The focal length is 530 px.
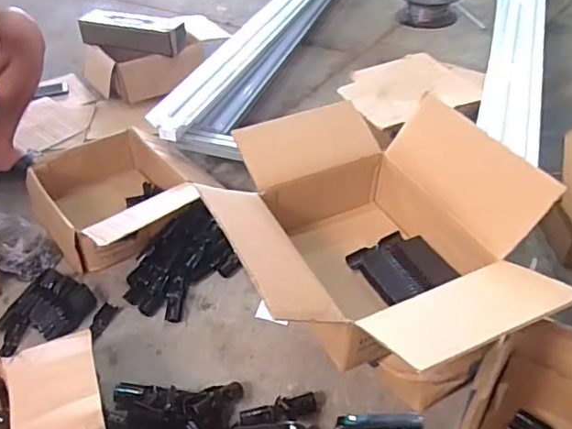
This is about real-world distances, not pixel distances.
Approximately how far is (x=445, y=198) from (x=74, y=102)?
4.272 ft

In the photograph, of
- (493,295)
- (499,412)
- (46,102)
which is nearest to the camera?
(493,295)

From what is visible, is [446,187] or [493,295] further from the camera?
[446,187]

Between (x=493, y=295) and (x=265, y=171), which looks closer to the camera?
(x=493, y=295)

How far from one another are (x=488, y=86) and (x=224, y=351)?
92.3 centimetres

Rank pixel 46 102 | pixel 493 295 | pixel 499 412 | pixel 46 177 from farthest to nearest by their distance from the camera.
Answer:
pixel 46 102
pixel 46 177
pixel 499 412
pixel 493 295

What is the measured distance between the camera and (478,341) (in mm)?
700

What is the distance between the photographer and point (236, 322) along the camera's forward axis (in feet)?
3.533

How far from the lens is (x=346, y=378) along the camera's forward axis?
0.988 m

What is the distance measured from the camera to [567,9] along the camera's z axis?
7.395 ft

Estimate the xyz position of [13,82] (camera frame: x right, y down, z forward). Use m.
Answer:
(-0.666, -0.322, 1.229)

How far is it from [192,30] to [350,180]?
104.5 cm

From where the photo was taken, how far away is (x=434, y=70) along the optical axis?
1562 mm

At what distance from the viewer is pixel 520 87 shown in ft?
4.536

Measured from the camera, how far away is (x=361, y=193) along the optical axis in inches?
43.03

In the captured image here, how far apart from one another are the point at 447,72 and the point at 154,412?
1195 mm

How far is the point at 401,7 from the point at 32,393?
202.5 cm

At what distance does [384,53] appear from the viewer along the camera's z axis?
2.047 meters

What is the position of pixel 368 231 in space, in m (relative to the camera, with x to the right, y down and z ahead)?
(0.156, 0.033, 1.062)

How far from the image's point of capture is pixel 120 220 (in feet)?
3.567

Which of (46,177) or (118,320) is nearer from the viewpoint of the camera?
(118,320)

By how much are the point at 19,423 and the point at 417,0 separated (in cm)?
208.0

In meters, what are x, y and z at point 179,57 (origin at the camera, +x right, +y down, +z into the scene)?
(-0.358, -0.523, 1.742)
